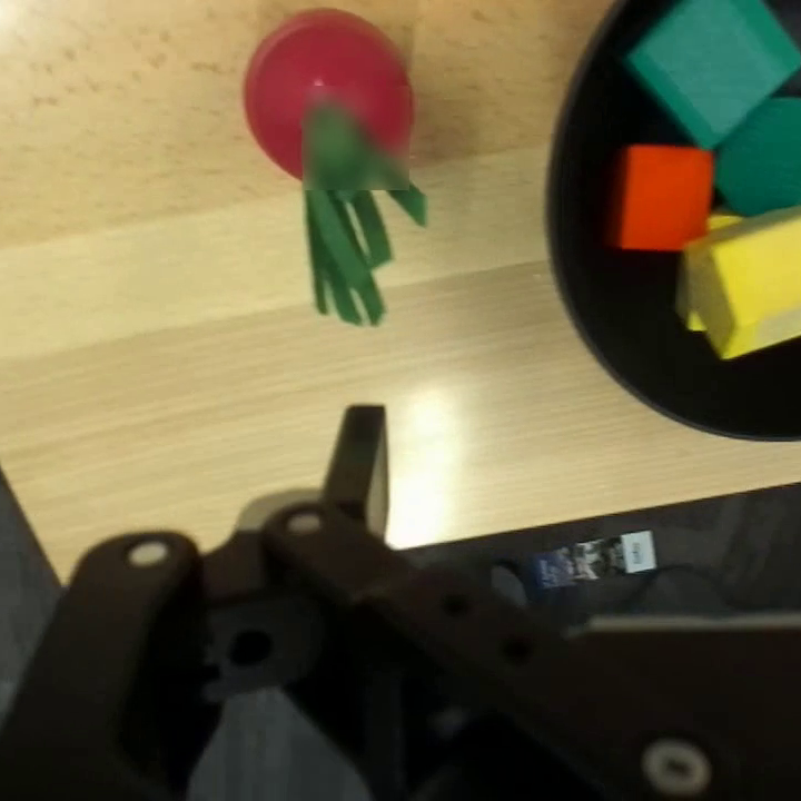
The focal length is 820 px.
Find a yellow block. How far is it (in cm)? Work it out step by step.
Pixel: (778, 279)
Edge pixels: (756, 217), (794, 337)
Span in pixels = √((794 - 756)² + (337 - 217)²) = 126 px
Real span ≈ 3.9 cm
Depth = focal length × real span / span in pixels = 820 × 3.9 / 126 = 25.4 cm
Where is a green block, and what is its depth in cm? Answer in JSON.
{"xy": [783, 146], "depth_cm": 25.8}
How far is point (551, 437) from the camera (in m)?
0.349
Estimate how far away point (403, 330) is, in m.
0.324
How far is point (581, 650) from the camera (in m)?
0.080
